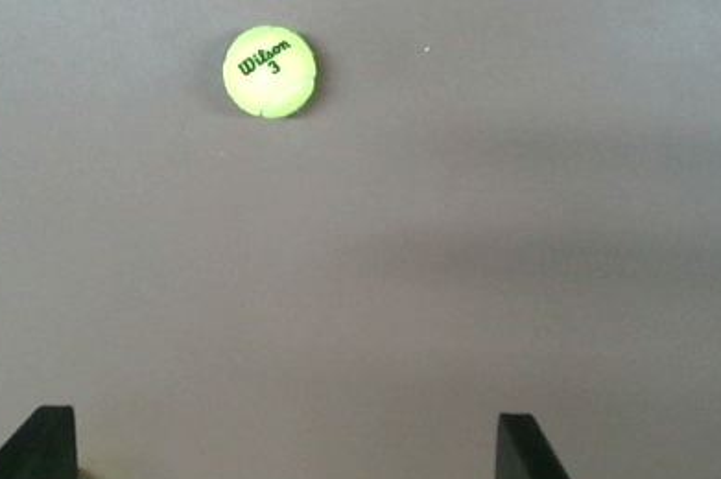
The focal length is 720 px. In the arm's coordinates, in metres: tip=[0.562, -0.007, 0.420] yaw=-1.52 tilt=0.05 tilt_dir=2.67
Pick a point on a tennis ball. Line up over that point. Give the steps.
Tennis ball: pixel (271, 69)
Where the gripper would land: (332, 193)
Error right in the picture ≈ -0.039 m
Error up in the picture ≈ 0.098 m
Picture right, in the arm's axes = (cos(yaw), sin(yaw)) = (cos(-1.52), sin(-1.52)) = (0.051, -0.999)
Picture up, in the arm's axes = (-sin(yaw), cos(yaw)) = (0.999, 0.051)
Move = error right * picture right + error up * picture up = -0.039 * (0.051, -0.999) + 0.098 * (0.999, 0.051) = (0.096, 0.044) m
Target = tip + move = (0.562, -0.007) + (0.096, 0.044) = (0.658, 0.037) m
Length of the move = sqrt(0.096^2 + 0.044^2) = 0.106 m
Lined up before moving (within 0.02 m)? 0.106 >= 0.02, so no
